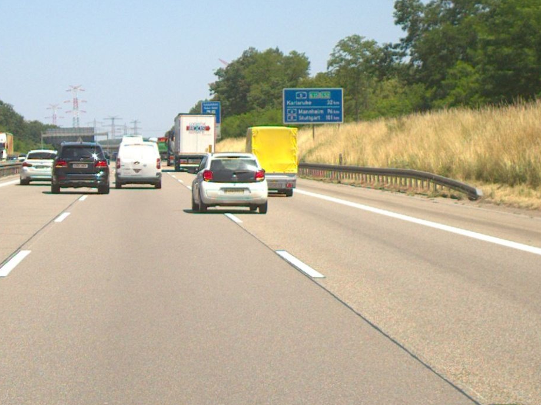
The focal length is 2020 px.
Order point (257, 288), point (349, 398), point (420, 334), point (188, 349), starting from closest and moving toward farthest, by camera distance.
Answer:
1. point (349, 398)
2. point (188, 349)
3. point (420, 334)
4. point (257, 288)

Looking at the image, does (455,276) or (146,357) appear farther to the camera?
(455,276)

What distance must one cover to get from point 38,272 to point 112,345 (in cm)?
861

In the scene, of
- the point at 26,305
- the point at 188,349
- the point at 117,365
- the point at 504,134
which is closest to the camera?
the point at 117,365

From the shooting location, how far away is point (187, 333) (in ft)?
52.7

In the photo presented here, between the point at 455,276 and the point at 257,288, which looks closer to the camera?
the point at 257,288

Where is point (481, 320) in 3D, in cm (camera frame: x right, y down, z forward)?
(183, 102, 1763)

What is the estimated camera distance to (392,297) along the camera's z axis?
20.1 meters

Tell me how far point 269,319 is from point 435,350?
274cm

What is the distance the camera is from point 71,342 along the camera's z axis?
15.3m

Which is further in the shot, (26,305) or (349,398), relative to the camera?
(26,305)

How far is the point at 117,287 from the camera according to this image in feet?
69.6

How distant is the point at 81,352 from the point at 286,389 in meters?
2.59

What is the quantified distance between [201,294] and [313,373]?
7095 millimetres

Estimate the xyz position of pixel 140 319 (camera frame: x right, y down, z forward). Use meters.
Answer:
(-1.12, 1.01, 17.38)

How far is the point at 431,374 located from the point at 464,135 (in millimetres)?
66560

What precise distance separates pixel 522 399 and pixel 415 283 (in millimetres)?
9994

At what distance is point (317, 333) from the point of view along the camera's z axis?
1620 centimetres

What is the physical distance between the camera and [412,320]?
17684mm

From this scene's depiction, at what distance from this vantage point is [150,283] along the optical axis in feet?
71.5

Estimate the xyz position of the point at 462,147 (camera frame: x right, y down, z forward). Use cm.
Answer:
(753, -213, 7954)

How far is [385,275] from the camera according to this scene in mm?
23556

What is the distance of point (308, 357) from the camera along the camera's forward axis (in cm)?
1444
